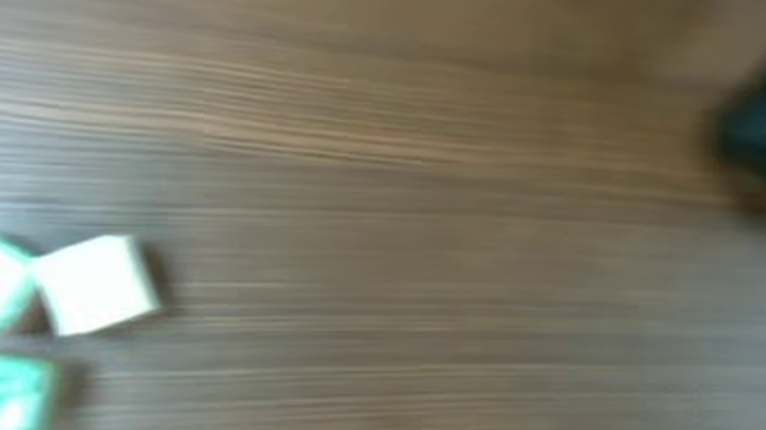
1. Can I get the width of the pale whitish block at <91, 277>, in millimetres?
36mm
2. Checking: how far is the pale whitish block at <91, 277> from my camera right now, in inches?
10.4in
